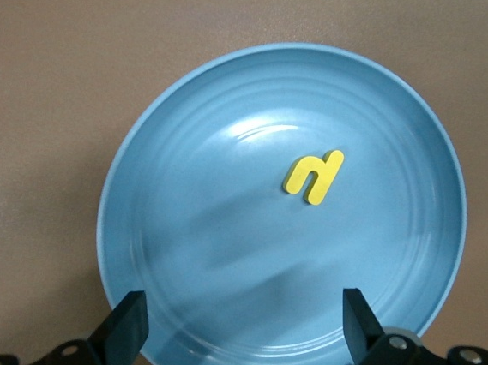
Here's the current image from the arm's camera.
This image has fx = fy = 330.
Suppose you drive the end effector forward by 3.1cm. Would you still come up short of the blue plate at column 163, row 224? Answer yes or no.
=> no
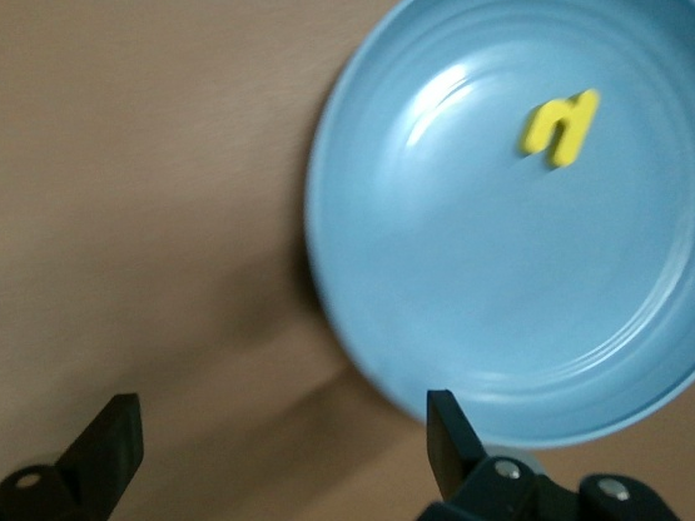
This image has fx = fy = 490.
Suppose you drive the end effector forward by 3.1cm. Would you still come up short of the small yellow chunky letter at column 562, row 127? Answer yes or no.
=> yes
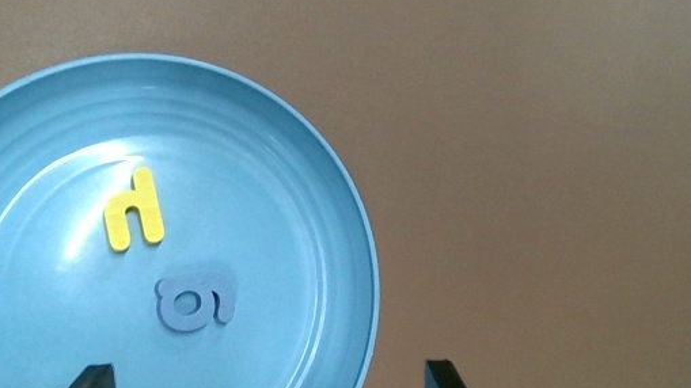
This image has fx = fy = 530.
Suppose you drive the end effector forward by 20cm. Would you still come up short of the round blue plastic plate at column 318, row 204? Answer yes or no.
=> no
